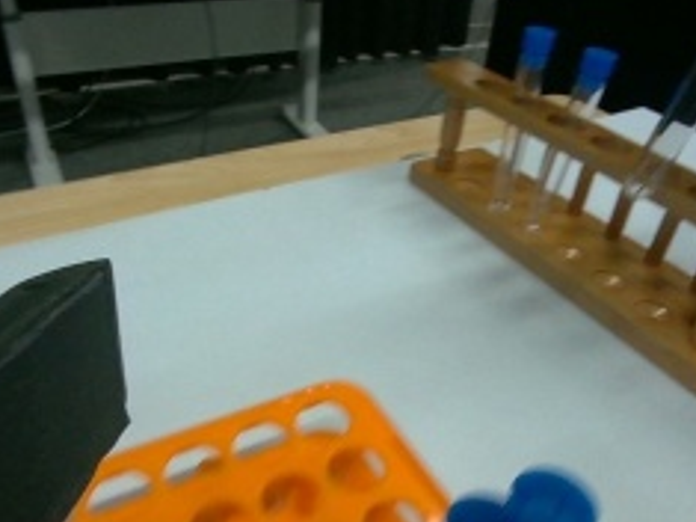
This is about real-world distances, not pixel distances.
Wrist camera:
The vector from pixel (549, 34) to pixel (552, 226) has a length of 12 cm.
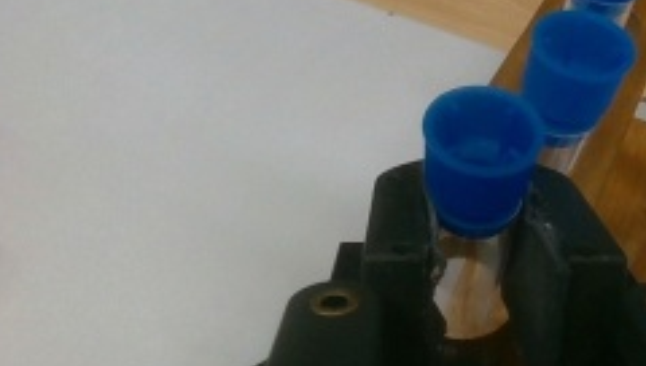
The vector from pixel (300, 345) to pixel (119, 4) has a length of 31 cm.
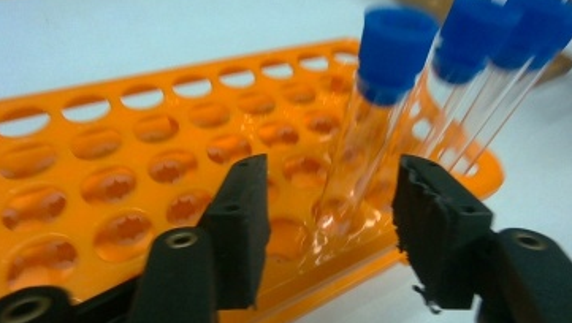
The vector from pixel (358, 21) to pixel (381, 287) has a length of 27 cm.
